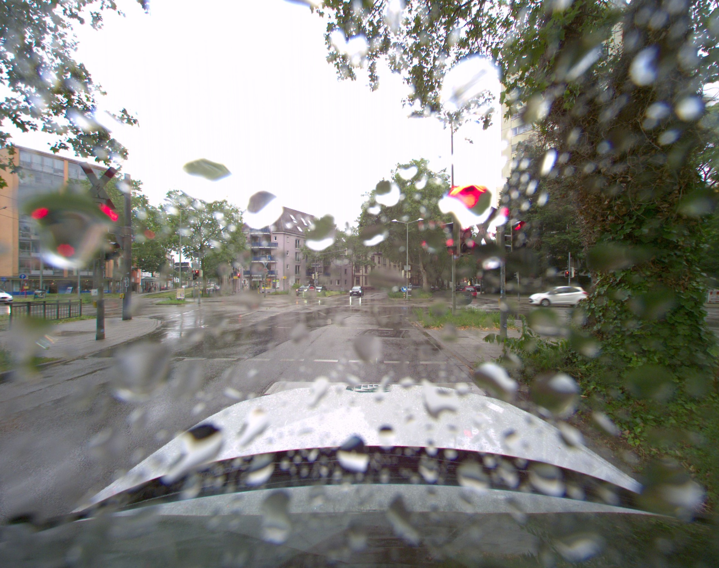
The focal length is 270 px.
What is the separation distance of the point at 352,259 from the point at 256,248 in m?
22.1

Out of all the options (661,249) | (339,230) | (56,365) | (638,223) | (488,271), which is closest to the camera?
(56,365)

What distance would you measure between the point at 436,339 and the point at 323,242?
53368 mm

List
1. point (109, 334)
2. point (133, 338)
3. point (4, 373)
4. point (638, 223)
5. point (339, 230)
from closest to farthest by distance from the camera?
point (4, 373) < point (133, 338) < point (109, 334) < point (638, 223) < point (339, 230)

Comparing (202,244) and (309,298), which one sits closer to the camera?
(309,298)

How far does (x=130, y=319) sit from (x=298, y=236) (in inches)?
1802

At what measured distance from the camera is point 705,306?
63.7ft

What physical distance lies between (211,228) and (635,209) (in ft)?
152

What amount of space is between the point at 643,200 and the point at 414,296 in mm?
21737

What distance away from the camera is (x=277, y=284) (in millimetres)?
53429

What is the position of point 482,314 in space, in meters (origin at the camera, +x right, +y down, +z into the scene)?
(4.95, 1.31, 11.25)

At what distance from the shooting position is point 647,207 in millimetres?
23102

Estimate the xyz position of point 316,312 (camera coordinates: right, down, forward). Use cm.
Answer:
(-533, 338, 3010)

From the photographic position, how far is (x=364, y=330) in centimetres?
871

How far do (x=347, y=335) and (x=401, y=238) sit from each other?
1237 inches

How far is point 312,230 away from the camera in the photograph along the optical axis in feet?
180

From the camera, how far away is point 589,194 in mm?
3165

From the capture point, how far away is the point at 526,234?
675 cm

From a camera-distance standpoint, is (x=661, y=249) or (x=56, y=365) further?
(x=661, y=249)

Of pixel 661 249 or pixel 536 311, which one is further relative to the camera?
pixel 661 249

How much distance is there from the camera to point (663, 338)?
771 cm

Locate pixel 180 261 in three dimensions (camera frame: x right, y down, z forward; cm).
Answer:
(-1619, -184, 2363)

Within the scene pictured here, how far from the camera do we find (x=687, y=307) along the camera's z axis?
2127cm
